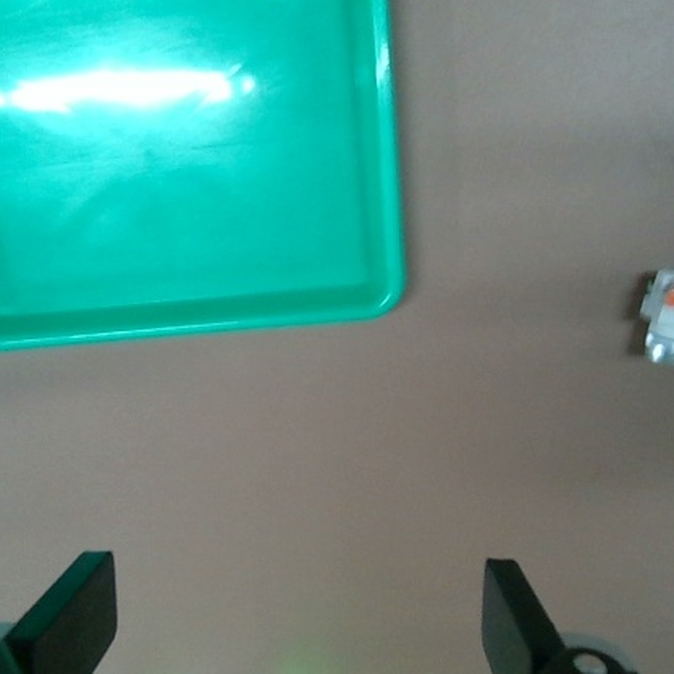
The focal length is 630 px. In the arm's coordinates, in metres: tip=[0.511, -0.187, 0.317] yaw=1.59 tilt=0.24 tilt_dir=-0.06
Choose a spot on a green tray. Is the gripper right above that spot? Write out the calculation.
Green tray: at (143, 149)
Spot straight below the gripper: (332, 311)
Error right in the image ~ -0.130 m
Error up in the image ~ 0.113 m
Image right, in the arm's axes = (cos(yaw), sin(yaw)) = (cos(1.59), sin(1.59)) = (-0.019, 1.000)
Image up, in the arm's axes = (-sin(yaw), cos(yaw)) = (-1.000, -0.019)
Move = error right * image right + error up * image up = -0.130 * (-0.019, 1.000) + 0.113 * (-1.000, -0.019) = (-0.111, -0.132) m
Target = tip + move = (0.511, -0.187) + (-0.111, -0.132) = (0.400, -0.319) m
Length of the move = sqrt((-0.111)**2 + (-0.132)**2) = 0.172 m
Lined up (within 0.02 m)? 0.172 >= 0.02, so no
